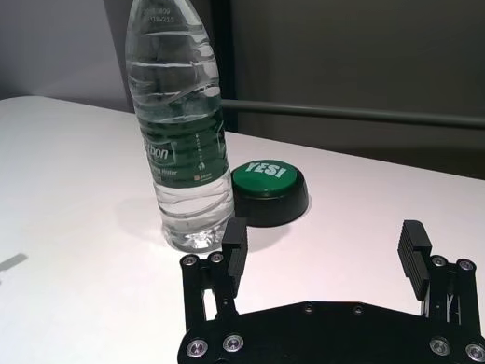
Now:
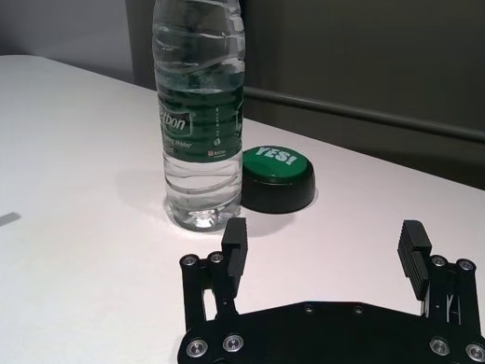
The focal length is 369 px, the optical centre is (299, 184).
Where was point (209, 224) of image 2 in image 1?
[206, 244]
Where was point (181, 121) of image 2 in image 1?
[164, 151]
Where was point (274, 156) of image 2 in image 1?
[264, 170]
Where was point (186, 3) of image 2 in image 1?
[154, 38]
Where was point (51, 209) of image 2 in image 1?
[55, 246]
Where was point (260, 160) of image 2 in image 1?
[251, 176]
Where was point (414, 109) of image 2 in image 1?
[408, 103]
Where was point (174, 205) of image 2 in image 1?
[171, 230]
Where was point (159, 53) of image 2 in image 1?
[135, 89]
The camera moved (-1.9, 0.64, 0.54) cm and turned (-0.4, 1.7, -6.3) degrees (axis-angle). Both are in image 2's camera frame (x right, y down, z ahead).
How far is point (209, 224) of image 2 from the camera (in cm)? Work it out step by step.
In image 1: (206, 244)
Lens distortion: small
Without the rotation = (206, 244) rotated by (0.4, -1.7, 6.3) degrees = (188, 231)
Disparity in x = 188 - 209 = -21 px
Pixels from centre = 188 - 299 = -111 px
Depth = (focal length · move right - pixels from centre · move ahead) / disparity = (369 · (-1.9) - (-111) · 0.54) / (-21) = (-701.1 - (-59.94)) / (-21) = -641.16 / (-21) = 30.5 cm
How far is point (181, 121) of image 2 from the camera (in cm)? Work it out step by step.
In image 1: (164, 151)
Lens distortion: small
Without the rotation = (164, 151) rotated by (0.4, -1.7, 6.3) degrees = (156, 133)
Disparity in x = 156 - 181 = -25 px
Pixels from centre = 156 - 299 = -143 px
Depth = (focal length · move right - pixels from centre · move ahead) / disparity = (369 · (-1.9) - (-143) · 0.54) / (-25) = (-701.1 - (-77.22)) / (-25) = -623.88 / (-25) = 25.0 cm
